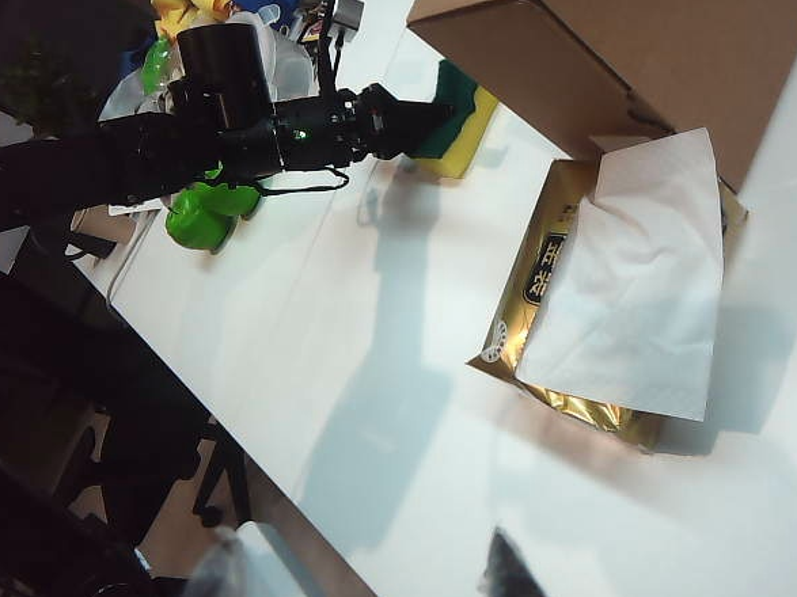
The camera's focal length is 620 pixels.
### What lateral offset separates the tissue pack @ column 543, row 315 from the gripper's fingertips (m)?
right by 0.064 meters

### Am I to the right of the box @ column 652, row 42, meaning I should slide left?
nope

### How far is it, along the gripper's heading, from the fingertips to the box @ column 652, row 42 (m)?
about 0.222 meters

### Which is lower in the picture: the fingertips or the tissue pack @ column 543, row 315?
the fingertips

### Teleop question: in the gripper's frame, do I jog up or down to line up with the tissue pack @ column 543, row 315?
down

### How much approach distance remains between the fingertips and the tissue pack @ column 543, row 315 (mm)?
about 206 millimeters

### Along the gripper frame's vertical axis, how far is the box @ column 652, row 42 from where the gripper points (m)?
up by 0.037 meters

